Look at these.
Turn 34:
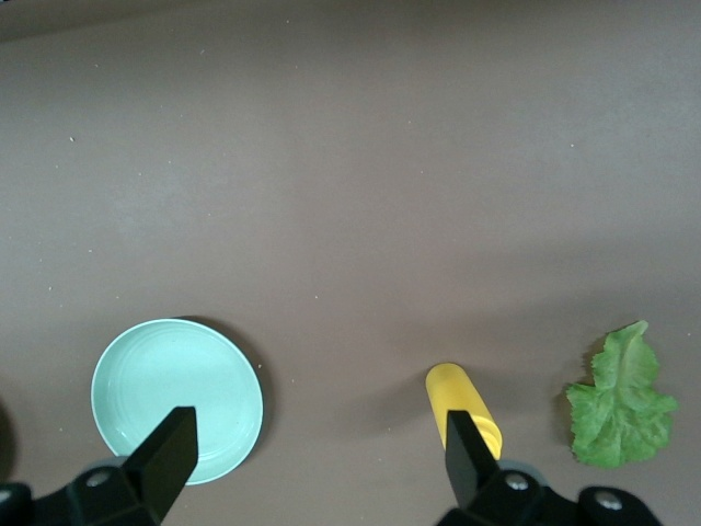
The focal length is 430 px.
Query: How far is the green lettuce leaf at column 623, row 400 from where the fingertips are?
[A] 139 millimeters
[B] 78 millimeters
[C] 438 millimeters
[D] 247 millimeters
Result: [C]
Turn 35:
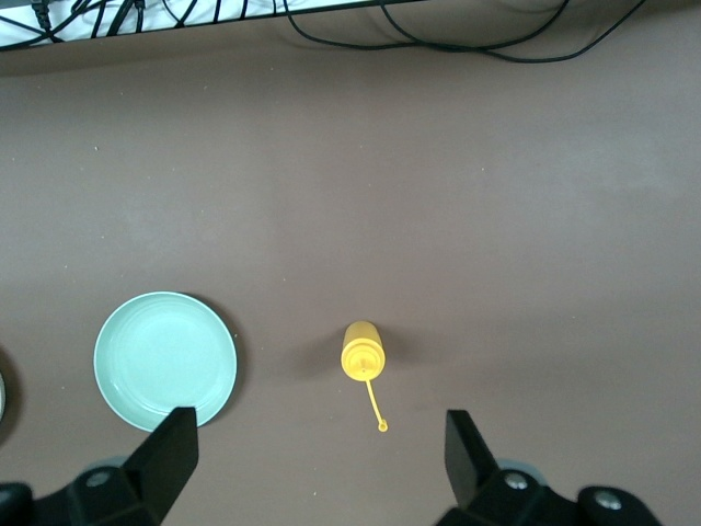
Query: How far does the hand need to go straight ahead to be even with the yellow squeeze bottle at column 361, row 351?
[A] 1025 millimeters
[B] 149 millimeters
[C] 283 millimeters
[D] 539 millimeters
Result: [C]
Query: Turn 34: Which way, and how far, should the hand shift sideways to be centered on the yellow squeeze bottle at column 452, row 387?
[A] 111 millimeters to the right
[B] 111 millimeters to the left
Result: [A]
